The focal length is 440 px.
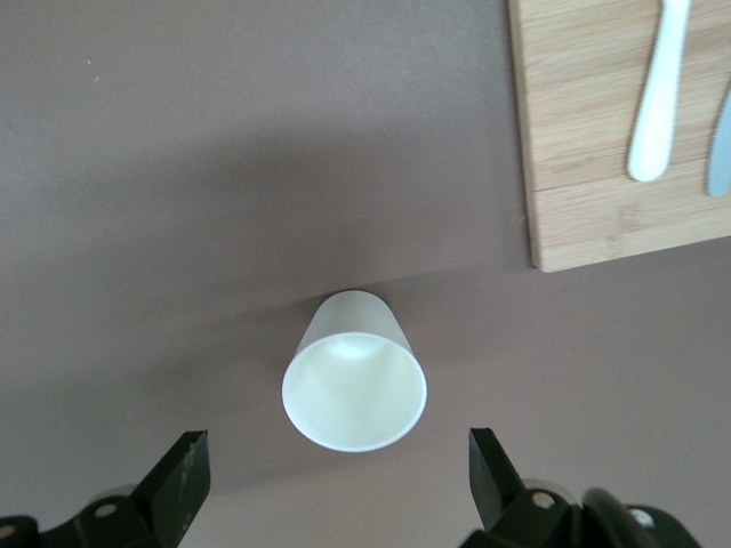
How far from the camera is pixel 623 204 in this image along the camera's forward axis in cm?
27.0

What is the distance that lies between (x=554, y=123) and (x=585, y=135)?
20 millimetres

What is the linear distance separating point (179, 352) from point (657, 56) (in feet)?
1.137

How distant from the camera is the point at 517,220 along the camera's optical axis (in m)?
0.288

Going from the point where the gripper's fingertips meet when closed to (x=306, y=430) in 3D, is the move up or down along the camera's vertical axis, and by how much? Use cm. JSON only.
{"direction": "down", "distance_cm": 2.7}

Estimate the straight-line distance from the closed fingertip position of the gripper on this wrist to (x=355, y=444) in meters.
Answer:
0.095

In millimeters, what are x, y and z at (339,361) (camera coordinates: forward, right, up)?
(312, -20, -60)

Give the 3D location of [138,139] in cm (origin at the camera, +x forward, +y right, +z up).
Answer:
(26.2, -13.7, 8.1)

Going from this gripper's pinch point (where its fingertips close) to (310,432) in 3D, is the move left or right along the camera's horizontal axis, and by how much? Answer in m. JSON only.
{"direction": "left", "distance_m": 0.022}

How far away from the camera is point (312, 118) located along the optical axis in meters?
0.261

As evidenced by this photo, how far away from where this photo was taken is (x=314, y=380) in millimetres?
283

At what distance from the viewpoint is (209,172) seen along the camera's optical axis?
270mm

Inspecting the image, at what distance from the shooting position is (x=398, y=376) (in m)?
0.275

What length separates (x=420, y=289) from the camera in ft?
0.989

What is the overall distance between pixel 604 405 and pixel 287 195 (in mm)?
286

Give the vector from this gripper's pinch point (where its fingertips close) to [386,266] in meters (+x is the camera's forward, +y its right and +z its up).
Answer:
(0.131, 0.023, 0.066)

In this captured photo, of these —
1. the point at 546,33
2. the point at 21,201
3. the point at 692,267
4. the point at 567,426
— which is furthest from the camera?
the point at 567,426

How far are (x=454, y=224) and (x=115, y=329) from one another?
0.790 feet

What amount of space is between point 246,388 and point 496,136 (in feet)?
0.798

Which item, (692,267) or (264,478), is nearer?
(692,267)

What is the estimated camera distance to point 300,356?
225mm

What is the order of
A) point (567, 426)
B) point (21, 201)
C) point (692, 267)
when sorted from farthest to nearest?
point (567, 426) → point (692, 267) → point (21, 201)

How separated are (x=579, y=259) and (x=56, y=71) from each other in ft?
1.083

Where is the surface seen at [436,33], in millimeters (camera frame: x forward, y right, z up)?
(248, 39, 137)

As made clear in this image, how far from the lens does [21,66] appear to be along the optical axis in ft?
0.807

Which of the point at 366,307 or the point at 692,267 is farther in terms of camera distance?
the point at 692,267

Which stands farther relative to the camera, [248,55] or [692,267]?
[692,267]
